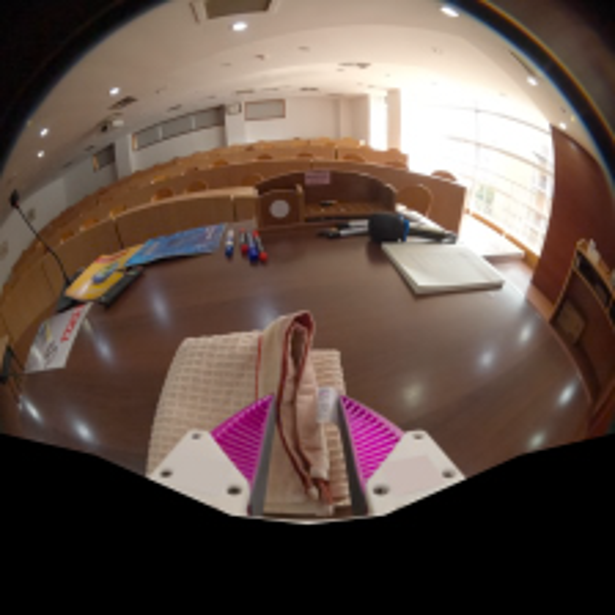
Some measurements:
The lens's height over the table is 239 millimeters.
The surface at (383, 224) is 38 millimeters above the table.
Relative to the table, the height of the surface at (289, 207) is 57 millimeters.
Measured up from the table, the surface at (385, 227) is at 33 millimeters.
